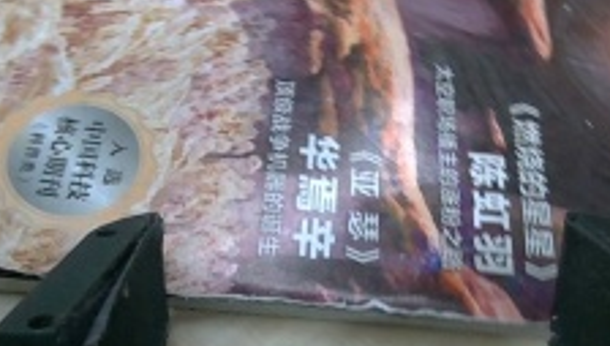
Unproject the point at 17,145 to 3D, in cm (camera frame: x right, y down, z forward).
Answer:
(-5.8, -0.5, 12.1)

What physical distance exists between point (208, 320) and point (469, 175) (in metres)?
0.059

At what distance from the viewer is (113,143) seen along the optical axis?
123 millimetres

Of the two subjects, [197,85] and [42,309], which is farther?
[197,85]

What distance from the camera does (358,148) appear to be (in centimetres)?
12.3

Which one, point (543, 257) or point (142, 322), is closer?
point (142, 322)

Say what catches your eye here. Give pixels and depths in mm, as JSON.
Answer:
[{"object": "magazine", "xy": [352, 58], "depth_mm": 134}]

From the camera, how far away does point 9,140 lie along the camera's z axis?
0.399ft

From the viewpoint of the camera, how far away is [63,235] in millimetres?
113

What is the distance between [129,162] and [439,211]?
0.063 metres

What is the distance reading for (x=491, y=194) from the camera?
0.389 ft

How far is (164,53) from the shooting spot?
13.4cm

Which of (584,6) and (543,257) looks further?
(584,6)

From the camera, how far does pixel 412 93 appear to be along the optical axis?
12.9cm

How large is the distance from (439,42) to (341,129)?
0.107ft

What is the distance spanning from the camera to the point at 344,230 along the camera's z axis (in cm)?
11.5

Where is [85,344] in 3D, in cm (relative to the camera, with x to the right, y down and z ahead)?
(-2.5, 2.0, 6.7)

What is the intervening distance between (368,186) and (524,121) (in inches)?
1.49
